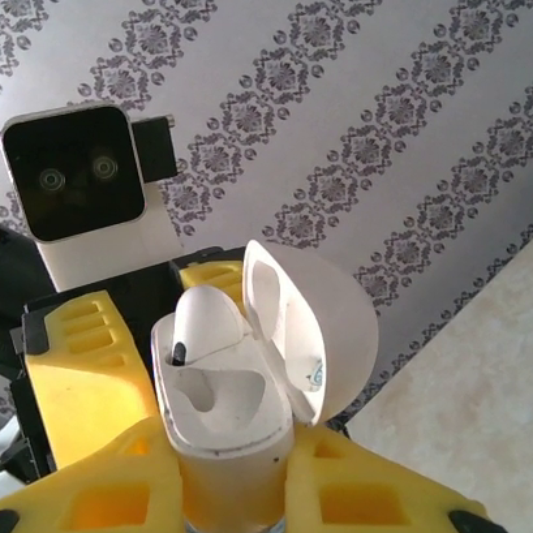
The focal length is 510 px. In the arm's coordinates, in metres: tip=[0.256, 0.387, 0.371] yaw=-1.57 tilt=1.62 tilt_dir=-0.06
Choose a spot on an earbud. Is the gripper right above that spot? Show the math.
Earbud: pixel (209, 326)
Going straight down, the gripper lands at: (237, 454)
Error right in the picture ≈ 0.011 m (measured in the arm's xy plane; from this camera angle, the point appears left of the landing spot)
Error up in the picture ≈ 0.014 m
Picture right, in the arm's axes = (cos(yaw), sin(yaw)) = (cos(-1.57), sin(-1.57)) = (0.001, -1.000)
Picture up, in the arm's axes = (-sin(yaw), cos(yaw)) = (1.000, 0.001)
Move = error right · picture right + error up · picture up = 0.011 · (0.001, -1.000) + 0.014 · (1.000, 0.001) = (0.014, -0.011) m
Target = tip + move = (0.256, 0.387) + (0.014, -0.011) = (0.270, 0.376) m
Length of the move = √(0.014² + (-0.011)²) = 0.018 m
Lined up (within 0.02 m)? 0.018 < 0.02, so yes
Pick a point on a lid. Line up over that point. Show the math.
Lid: pixel (309, 310)
Going straight down, the gripper lands at: (237, 454)
Error right in the picture ≈ 0.030 m
Error up in the picture ≈ 0.002 m
Picture right, in the arm's axes = (cos(yaw), sin(yaw)) = (cos(-1.57), sin(-1.57)) = (0.001, -1.000)
Picture up, in the arm's axes = (-sin(yaw), cos(yaw)) = (1.000, 0.001)
Move = error right · picture right + error up · picture up = 0.030 · (0.001, -1.000) + 0.002 · (1.000, 0.001) = (0.002, -0.030) m
Target = tip + move = (0.256, 0.387) + (0.002, -0.030) = (0.258, 0.357) m
Length of the move = √(0.002² + (-0.030)²) = 0.030 m
Lined up already (within 0.02 m)? 0.030 ≥ 0.02, so no
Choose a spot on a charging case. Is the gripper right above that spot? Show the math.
Charging case: pixel (292, 362)
Going straight down, the gripper lands at: (237, 454)
Error right in the picture ≈ 0.019 m
Error up in the picture ≈ 0.006 m
Picture right, in the arm's axes = (cos(yaw), sin(yaw)) = (cos(-1.57), sin(-1.57)) = (0.001, -1.000)
Picture up, in the arm's axes = (-sin(yaw), cos(yaw)) = (1.000, 0.001)
Move = error right · picture right + error up · picture up = 0.019 · (0.001, -1.000) + 0.006 · (1.000, 0.001) = (0.006, -0.019) m
Target = tip + move = (0.256, 0.387) + (0.006, -0.019) = (0.262, 0.368) m
Length of the move = √(0.006² + (-0.019)²) = 0.01992 m
Lined up (within 0.02 m)? 0.01992 < 0.02, so yes
